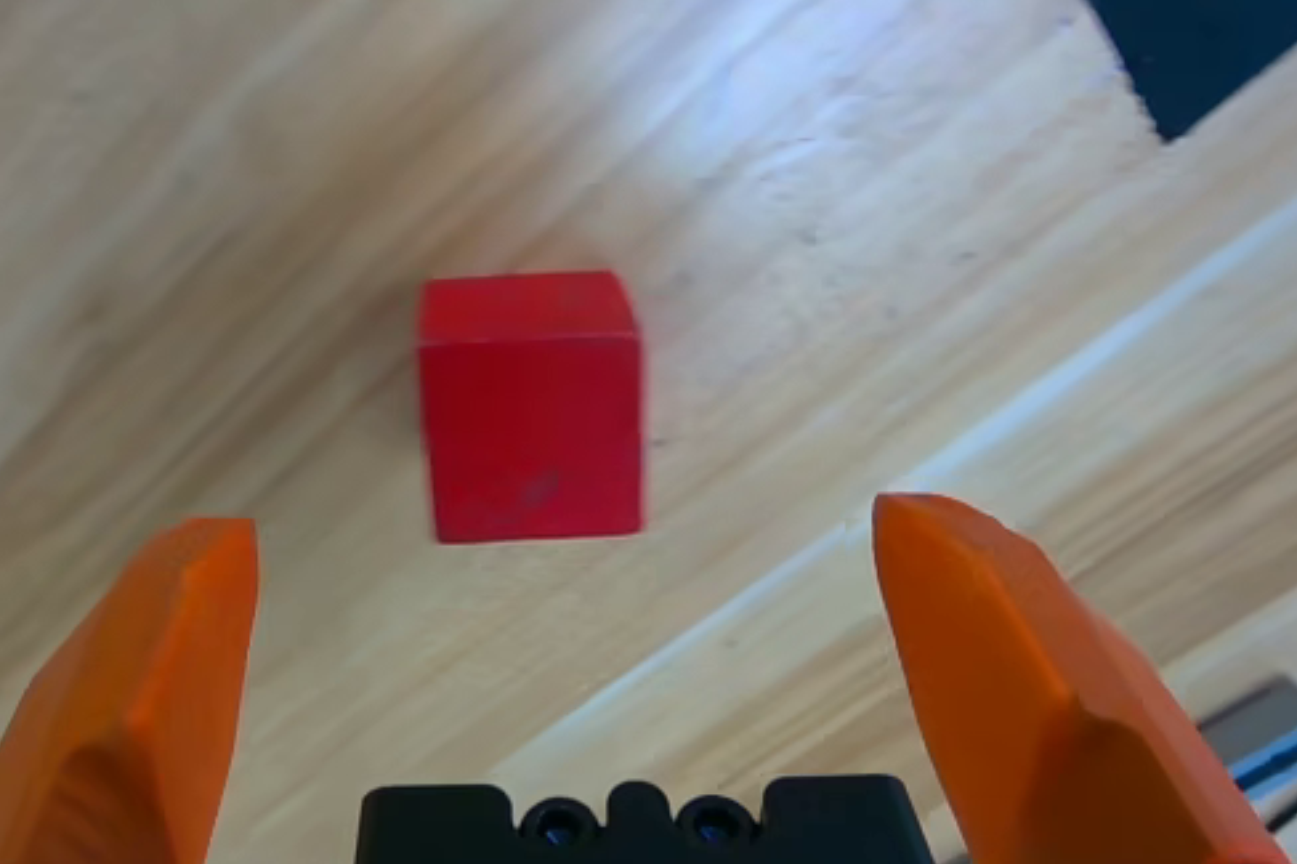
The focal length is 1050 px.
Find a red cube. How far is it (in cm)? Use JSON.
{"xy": [532, 405], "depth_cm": 18.3}
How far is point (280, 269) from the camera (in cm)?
21.4
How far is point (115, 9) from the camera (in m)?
0.191
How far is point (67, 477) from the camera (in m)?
0.235
